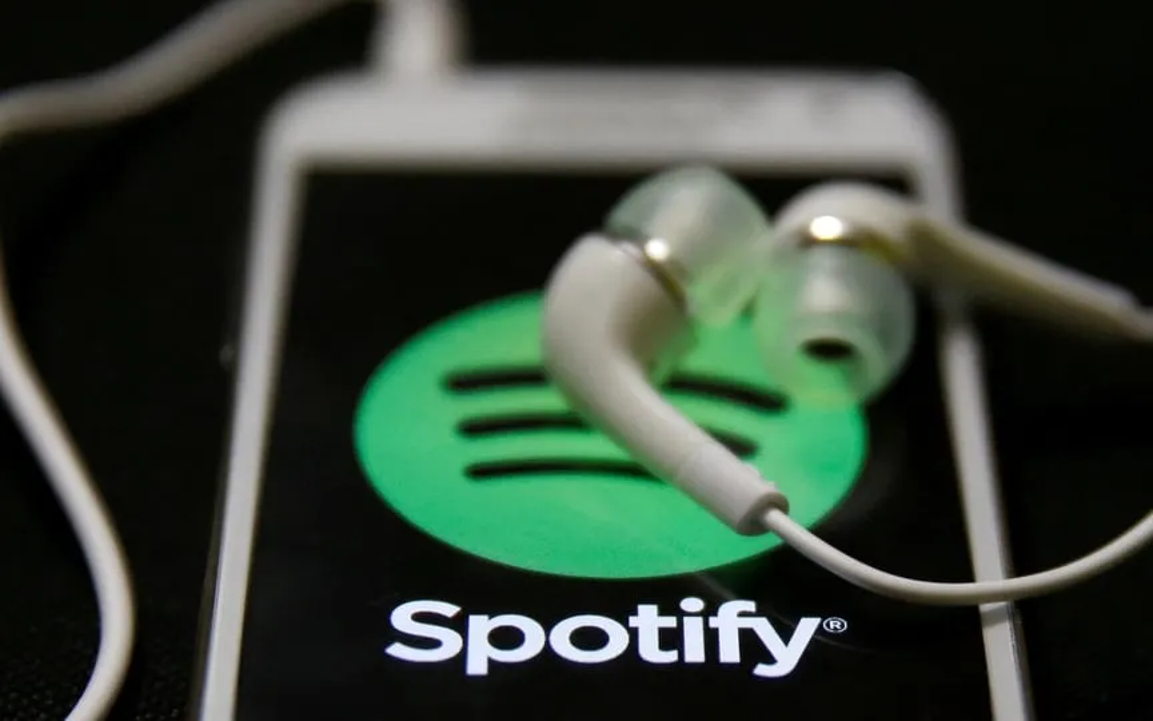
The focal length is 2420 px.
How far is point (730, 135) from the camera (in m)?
0.221
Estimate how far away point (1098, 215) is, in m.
0.222
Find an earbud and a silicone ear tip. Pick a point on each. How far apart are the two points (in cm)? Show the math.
Earbud: at (654, 323), depth: about 19.4 cm
Silicone ear tip: at (699, 235), depth: about 19.6 cm
Difference across the image: about 0.8 cm
Depth difference = 19.6 - 19.4 = 0.2 cm
Distance = sqrt(difference across the image^2 + depth difference^2) = sqrt(0.8^2 + 0.2^2) = 0.8 cm
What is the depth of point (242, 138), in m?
0.230
